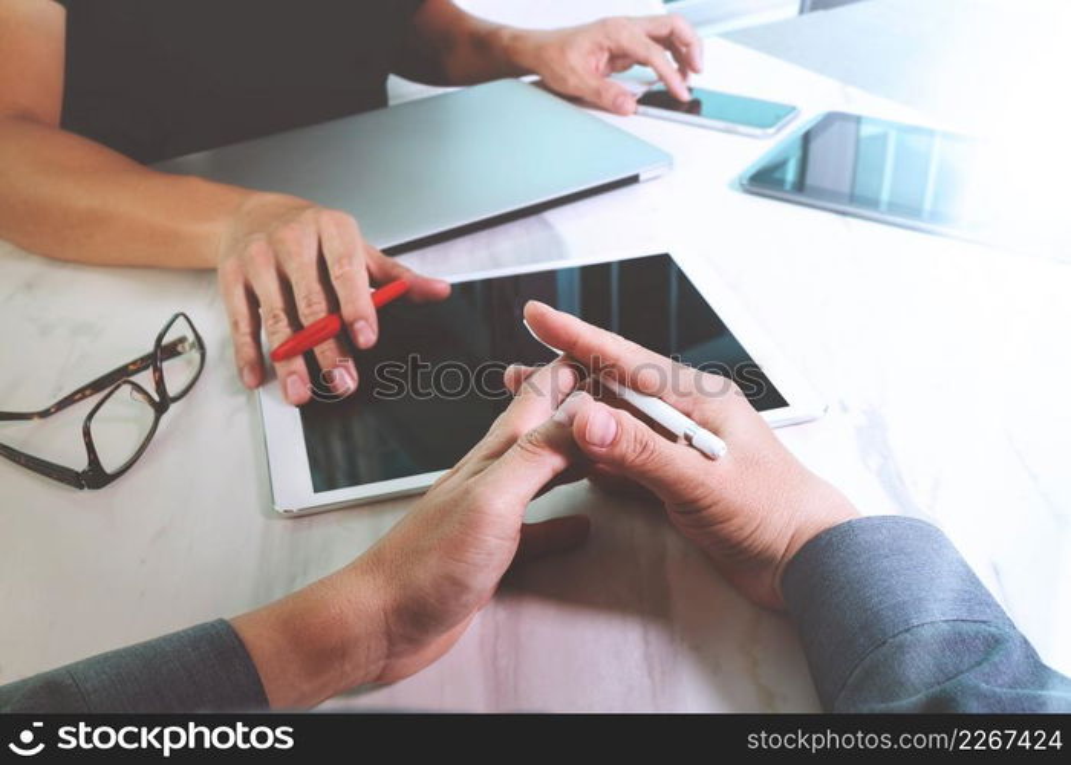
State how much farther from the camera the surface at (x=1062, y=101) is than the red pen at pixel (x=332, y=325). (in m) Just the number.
0.262
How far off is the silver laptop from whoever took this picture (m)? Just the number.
0.873
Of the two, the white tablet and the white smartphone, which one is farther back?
white smartphone
